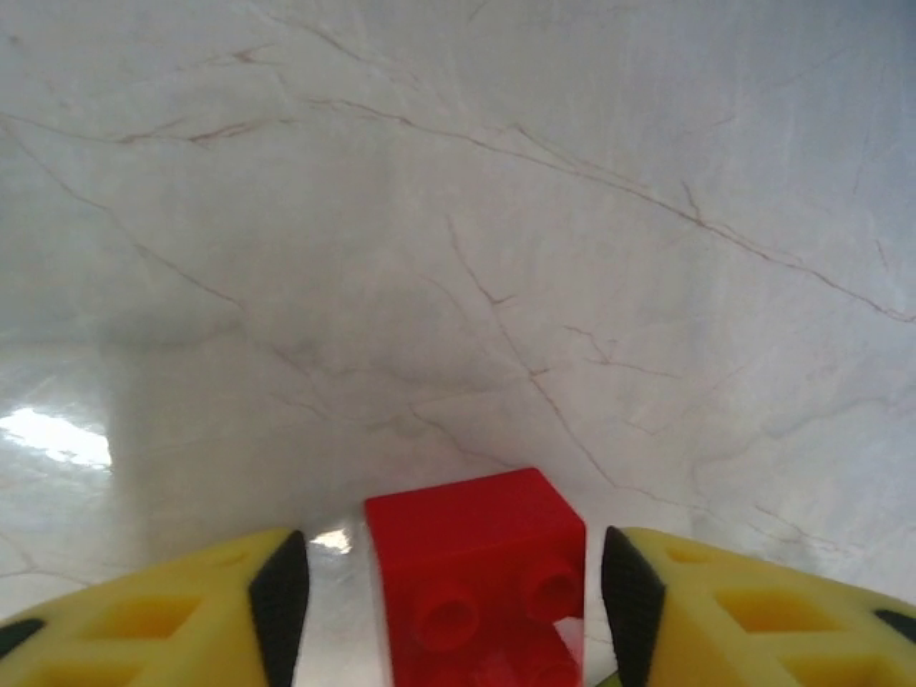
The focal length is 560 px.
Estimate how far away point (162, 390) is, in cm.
8.1
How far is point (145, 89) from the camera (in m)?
0.07
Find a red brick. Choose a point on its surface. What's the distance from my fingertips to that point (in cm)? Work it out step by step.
Where the fingertips would meet: pixel (454, 558), depth ≈ 9.3 cm
Red brick: pixel (478, 573), depth ≈ 8.0 cm
Ahead = object depth − fingertip depth = 8.0 − 9.3 = -1.3 cm
Right of the fingertips ≈ 0.3 cm
Down from the fingertips ≈ -0.2 cm
Distance = √(ahead² + right² + down²) = √((-1.3)² + 0.3² + (-0.2)²) = 1.3 cm
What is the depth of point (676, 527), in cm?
11.4
